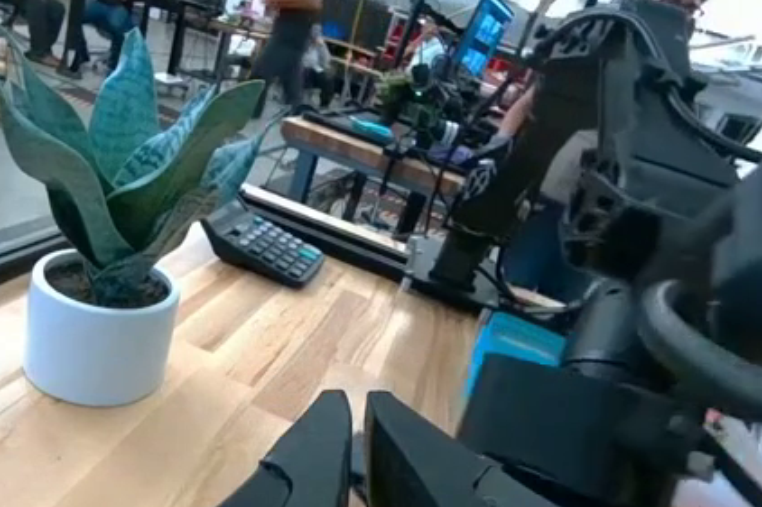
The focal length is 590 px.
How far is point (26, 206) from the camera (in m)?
2.64
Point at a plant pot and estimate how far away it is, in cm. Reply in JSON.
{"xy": [98, 347], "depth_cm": 37.4}
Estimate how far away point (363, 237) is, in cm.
86.4
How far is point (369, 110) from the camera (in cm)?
226.6
